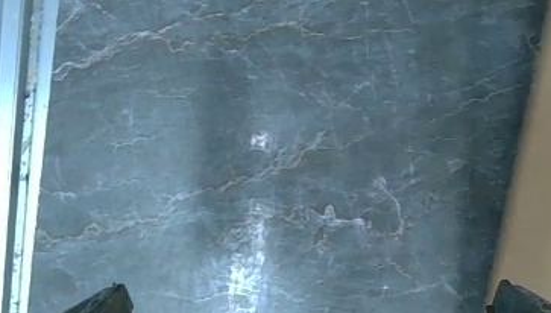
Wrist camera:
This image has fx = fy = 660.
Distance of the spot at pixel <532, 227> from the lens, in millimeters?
Maybe 272 mm.
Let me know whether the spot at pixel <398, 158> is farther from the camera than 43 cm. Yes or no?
no
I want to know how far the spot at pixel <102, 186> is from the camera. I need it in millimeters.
Depth: 288 mm.
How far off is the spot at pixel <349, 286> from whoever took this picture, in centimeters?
Approximately 28.4 cm.
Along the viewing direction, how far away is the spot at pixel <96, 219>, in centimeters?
Roughly 28.9 cm.
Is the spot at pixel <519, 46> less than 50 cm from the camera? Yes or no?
yes
